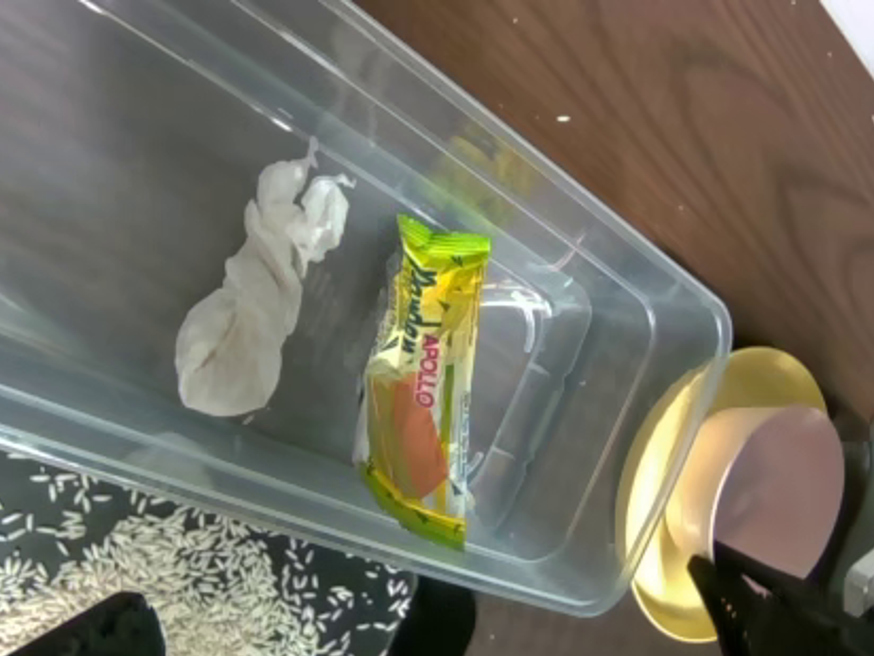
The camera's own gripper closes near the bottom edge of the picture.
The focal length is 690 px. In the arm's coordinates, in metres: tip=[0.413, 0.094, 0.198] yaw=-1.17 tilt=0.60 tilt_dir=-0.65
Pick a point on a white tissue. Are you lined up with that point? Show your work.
White tissue: at (240, 321)
Going straight down, the gripper lands at: (195, 403)
Offset right in the picture ≈ 0.017 m
Offset up in the picture ≈ 0.028 m
Picture right, in the arm's axes = (cos(yaw), sin(yaw)) = (cos(-1.17), sin(-1.17)) = (0.390, -0.921)
Picture up, in the arm's axes = (-sin(yaw), cos(yaw)) = (0.921, 0.390)
Move = offset right × picture right + offset up × picture up = 0.017 × (0.390, -0.921) + 0.028 × (0.921, 0.390) = (0.032, -0.005) m
Target = tip + move = (0.413, 0.094) + (0.032, -0.005) = (0.445, 0.089) m
Length of the move = √(0.032² + (-0.005)²) = 0.032 m
Lined up (within 0.02 m)? 0.032 ≥ 0.02, so no
